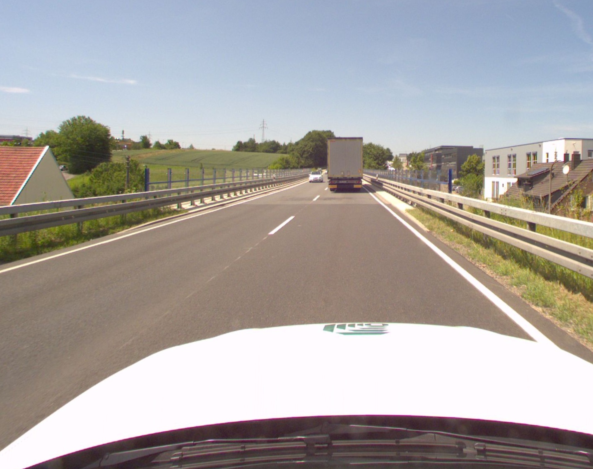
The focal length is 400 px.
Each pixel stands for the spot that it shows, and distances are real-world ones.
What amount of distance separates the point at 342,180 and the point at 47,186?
32467 mm

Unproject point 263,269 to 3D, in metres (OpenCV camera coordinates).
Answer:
(-0.49, 0.53, 6.78)

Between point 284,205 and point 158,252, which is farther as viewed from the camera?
point 284,205

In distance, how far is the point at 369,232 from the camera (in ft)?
34.1

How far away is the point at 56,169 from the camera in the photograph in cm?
4636

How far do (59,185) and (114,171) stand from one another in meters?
32.4

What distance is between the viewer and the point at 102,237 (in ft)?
35.5

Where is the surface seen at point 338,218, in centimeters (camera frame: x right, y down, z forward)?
(148, -55, 1359)

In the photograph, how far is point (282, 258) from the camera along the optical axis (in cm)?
749

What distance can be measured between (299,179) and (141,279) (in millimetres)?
53042

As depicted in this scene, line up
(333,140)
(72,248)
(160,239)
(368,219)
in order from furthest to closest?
(333,140)
(368,219)
(160,239)
(72,248)

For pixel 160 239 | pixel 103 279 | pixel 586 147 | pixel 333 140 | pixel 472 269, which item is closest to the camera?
pixel 472 269

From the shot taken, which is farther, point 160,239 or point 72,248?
point 160,239

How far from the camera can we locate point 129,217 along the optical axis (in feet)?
42.8

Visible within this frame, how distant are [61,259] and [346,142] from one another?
21.8 metres

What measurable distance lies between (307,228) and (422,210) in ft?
16.2

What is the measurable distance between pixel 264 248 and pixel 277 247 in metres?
0.27

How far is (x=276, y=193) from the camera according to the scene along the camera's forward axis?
1161 inches

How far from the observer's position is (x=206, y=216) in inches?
601

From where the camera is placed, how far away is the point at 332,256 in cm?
749

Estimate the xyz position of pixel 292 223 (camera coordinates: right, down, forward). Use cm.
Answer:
(-5, -35, 1242)

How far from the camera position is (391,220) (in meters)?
12.4

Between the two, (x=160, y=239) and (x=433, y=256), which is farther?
(x=160, y=239)
